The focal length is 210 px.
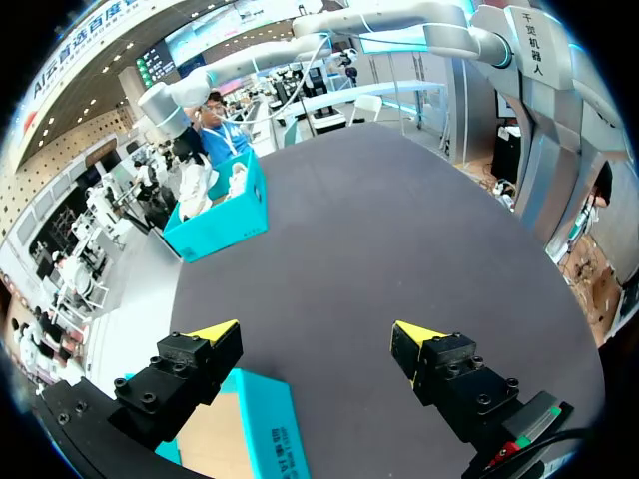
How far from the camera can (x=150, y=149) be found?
15.637 ft

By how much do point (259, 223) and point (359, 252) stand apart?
0.290 meters

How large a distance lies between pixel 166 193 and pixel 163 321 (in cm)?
95.7

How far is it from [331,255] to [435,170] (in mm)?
454

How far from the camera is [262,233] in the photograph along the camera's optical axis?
0.592 meters

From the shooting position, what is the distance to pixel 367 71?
379.9cm

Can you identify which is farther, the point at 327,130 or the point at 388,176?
the point at 327,130

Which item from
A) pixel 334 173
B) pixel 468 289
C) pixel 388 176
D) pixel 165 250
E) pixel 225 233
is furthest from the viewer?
pixel 165 250

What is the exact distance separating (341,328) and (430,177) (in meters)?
0.514

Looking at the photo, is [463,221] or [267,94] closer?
[463,221]

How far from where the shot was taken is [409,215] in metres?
0.483

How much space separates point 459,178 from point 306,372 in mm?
660

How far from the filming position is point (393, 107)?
367.5cm

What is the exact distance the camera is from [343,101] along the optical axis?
1796 mm

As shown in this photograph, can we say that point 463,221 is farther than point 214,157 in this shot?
No

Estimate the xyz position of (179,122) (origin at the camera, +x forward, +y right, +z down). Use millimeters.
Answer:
(454, -415, -368)

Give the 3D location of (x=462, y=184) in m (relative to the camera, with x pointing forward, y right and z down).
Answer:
(0.503, 0.433, -0.180)

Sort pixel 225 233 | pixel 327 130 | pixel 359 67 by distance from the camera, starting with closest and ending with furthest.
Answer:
pixel 225 233, pixel 327 130, pixel 359 67

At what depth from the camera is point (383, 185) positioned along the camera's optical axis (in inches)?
23.19

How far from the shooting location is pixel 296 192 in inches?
27.11

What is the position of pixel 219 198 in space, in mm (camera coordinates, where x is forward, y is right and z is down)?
(843, -432, -204)

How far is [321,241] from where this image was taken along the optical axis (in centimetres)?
50.2

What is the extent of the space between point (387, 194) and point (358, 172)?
16.6 cm
